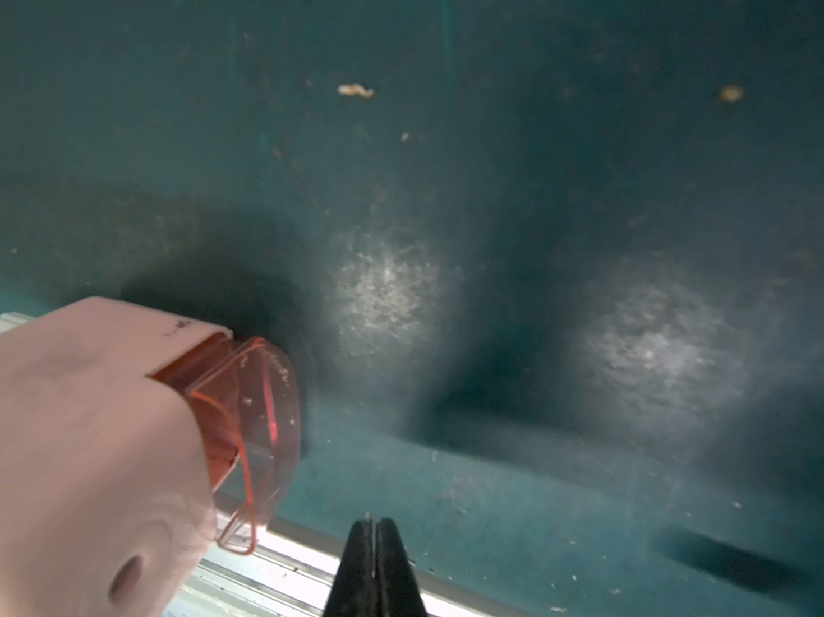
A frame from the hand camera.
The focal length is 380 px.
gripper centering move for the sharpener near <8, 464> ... left 6.4 centimeters / up 3.7 centimeters
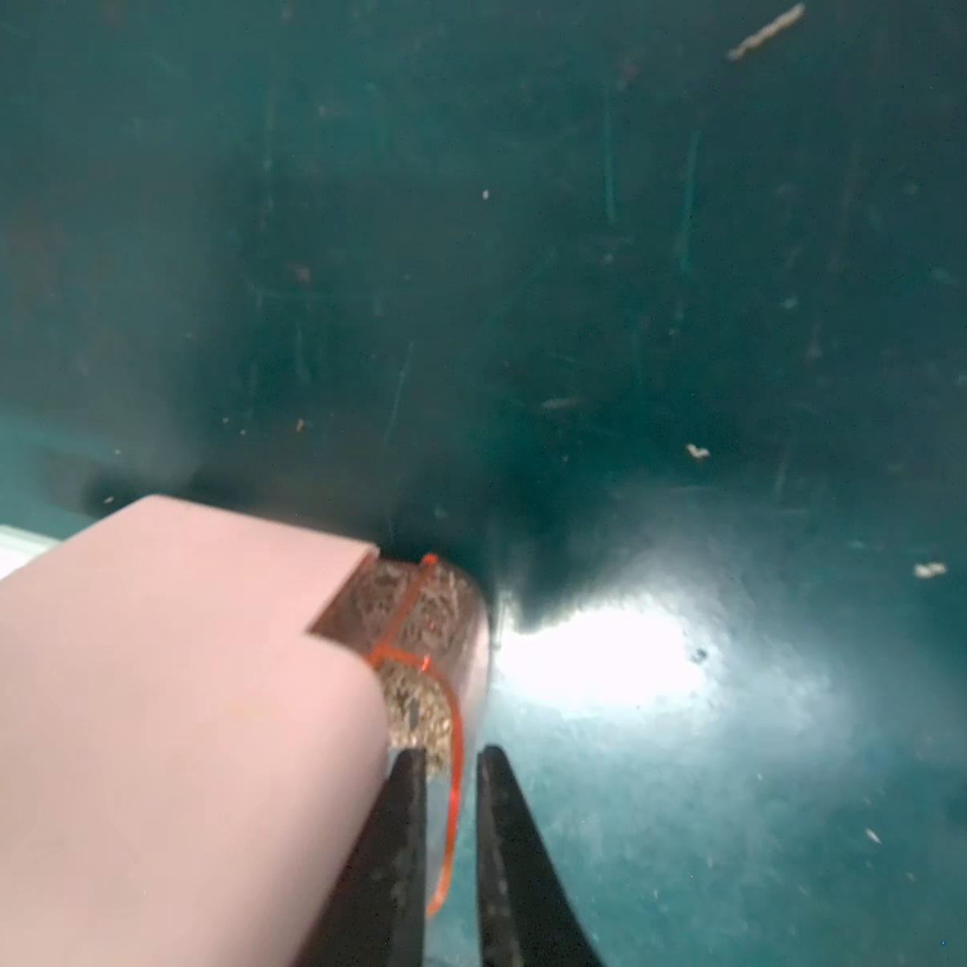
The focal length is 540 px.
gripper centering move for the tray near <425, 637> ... left 0.1 centimeters / up 2.2 centimeters
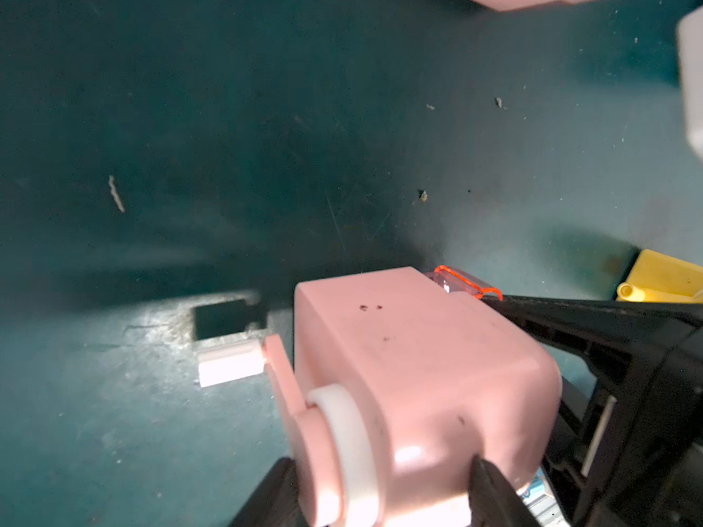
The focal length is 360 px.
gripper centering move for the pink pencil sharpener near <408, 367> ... right 0.6 centimeters / up 2.9 centimeters
